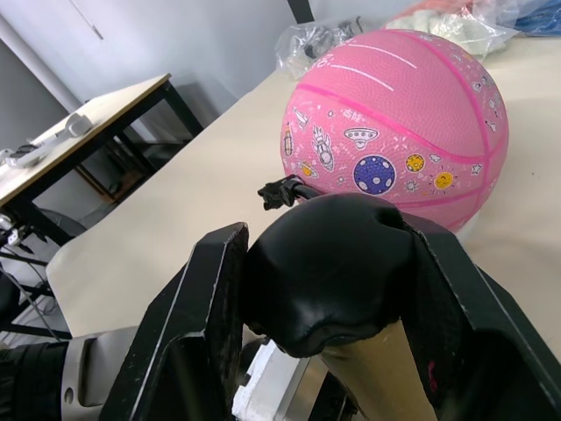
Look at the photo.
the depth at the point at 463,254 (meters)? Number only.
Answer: 0.069
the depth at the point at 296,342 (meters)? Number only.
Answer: 0.068
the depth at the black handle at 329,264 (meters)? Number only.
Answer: 0.073
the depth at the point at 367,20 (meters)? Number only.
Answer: 0.670
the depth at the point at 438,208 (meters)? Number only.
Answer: 0.232
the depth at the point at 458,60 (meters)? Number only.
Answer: 0.223
